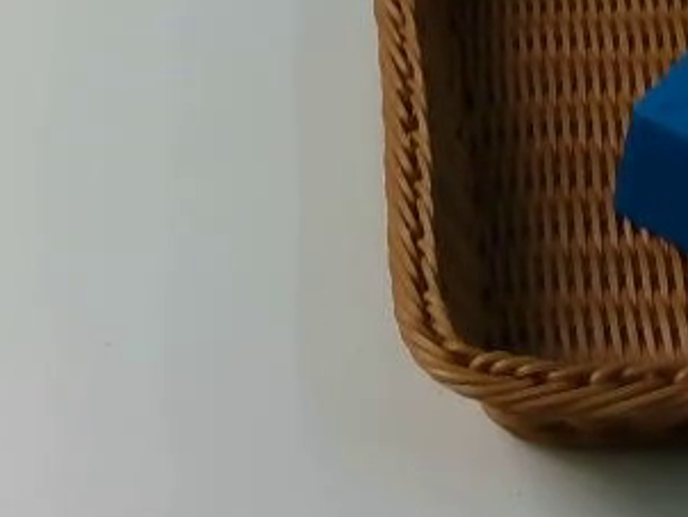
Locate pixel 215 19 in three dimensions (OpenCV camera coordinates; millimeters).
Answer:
(-58, -108, 623)

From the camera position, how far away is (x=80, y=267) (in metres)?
0.531

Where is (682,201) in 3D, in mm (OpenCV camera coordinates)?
(116, -20, 495)

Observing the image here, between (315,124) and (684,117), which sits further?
(315,124)

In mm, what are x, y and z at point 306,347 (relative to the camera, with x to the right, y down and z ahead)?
(-14, 32, 503)

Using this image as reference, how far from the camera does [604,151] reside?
547mm

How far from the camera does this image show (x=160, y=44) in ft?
2.012

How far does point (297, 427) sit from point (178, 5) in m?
0.236

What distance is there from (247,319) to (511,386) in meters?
0.127

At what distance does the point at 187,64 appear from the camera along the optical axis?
1.984 feet

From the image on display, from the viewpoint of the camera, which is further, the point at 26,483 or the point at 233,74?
the point at 233,74

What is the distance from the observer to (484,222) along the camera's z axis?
1.724 feet

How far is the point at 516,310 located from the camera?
19.64 inches

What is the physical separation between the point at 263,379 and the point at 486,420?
79 mm

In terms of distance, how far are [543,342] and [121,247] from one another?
6.48 inches

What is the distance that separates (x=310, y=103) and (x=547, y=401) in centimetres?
21.3

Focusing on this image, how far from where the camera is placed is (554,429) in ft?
1.551

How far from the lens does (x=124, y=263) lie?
0.531 meters

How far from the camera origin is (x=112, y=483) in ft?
1.535

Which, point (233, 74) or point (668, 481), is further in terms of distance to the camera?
point (233, 74)

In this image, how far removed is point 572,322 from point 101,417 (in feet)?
0.551
